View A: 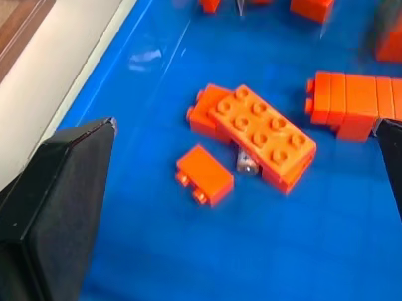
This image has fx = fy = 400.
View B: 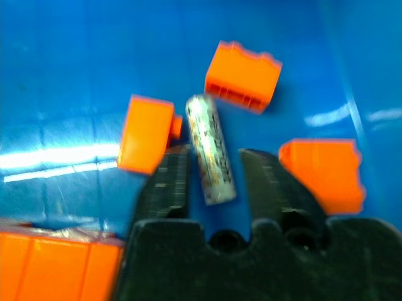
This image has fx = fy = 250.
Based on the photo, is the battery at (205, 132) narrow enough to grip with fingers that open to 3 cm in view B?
Yes
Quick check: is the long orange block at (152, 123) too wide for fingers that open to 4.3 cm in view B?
No
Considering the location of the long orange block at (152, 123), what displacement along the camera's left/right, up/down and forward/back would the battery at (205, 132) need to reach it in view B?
Left: 2.1 cm / up: 0.3 cm / back: 0.6 cm
